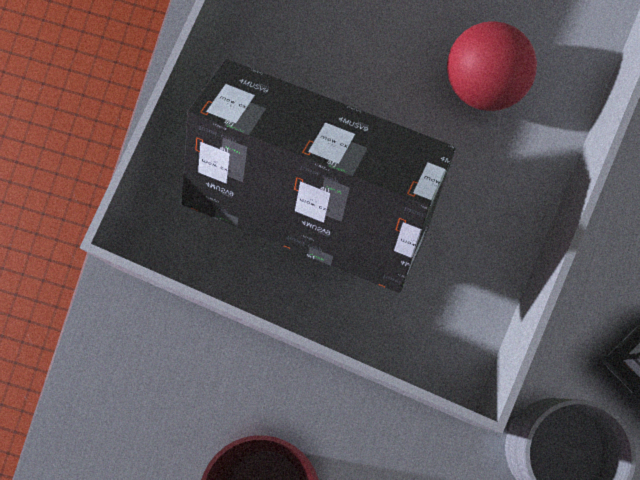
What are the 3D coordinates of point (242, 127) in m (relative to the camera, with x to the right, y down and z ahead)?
(-0.049, -0.071, 0.677)

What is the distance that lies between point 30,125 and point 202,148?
0.831 metres

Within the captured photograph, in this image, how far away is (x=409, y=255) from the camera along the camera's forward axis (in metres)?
0.697

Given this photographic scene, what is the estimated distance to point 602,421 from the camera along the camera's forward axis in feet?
2.536

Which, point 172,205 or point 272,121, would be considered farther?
point 172,205

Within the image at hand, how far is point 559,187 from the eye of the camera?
2.718ft

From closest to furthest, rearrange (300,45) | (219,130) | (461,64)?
(219,130) → (461,64) → (300,45)

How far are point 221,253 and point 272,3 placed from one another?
0.665 ft

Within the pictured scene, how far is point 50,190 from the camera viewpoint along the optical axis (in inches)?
57.08

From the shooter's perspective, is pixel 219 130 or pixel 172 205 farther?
pixel 172 205

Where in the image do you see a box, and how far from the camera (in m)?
(312, 173), 0.677 m

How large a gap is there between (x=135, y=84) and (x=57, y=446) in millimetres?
763

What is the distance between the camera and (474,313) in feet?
2.675

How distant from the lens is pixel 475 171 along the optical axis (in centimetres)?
83.0

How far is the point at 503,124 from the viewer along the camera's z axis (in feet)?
2.739

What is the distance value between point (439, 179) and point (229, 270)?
8.43 inches

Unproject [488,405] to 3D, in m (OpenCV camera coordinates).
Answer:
(0.118, 0.116, 0.752)

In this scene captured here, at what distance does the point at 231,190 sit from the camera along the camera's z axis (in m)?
0.719
